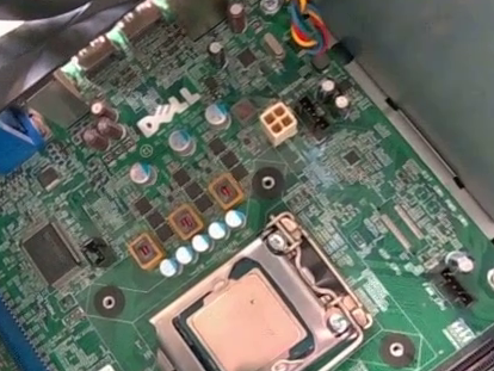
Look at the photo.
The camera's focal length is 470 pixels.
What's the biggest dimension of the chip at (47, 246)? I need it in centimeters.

2.4

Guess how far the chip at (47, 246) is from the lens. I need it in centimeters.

18.5

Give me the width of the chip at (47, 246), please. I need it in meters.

0.017

